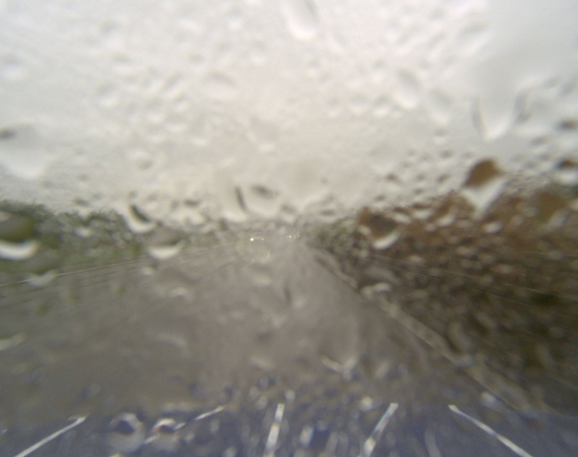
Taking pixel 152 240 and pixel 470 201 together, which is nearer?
pixel 470 201

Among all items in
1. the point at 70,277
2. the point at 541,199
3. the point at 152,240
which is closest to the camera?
the point at 541,199

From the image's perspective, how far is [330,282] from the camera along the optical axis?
11101mm

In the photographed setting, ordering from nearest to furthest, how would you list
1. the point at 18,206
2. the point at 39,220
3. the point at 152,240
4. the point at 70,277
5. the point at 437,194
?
the point at 437,194 < the point at 70,277 < the point at 18,206 < the point at 39,220 < the point at 152,240

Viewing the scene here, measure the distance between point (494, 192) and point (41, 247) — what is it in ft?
94.0

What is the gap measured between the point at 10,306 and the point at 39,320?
2.66 meters

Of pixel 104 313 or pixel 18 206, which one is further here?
pixel 18 206

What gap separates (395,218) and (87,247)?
28905mm

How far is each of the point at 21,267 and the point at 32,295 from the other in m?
13.5

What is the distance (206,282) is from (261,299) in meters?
4.82

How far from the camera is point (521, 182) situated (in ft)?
18.4

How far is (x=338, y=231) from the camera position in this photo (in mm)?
18312

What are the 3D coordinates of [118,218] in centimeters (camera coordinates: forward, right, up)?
(3837, -1976, 114)

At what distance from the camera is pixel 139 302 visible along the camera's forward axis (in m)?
8.36

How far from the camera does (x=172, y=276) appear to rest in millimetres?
13437

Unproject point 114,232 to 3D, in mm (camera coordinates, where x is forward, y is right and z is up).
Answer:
(37191, -19676, -468)

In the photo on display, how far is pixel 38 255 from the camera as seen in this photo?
22.8 meters

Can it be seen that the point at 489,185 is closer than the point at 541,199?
No

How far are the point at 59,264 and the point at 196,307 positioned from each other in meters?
19.1

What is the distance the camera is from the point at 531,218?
5.50 meters

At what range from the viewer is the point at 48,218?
27.4 m

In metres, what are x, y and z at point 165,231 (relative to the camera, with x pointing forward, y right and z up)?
(51.61, -19.29, -0.55)

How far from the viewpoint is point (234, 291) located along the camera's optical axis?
8.42 metres
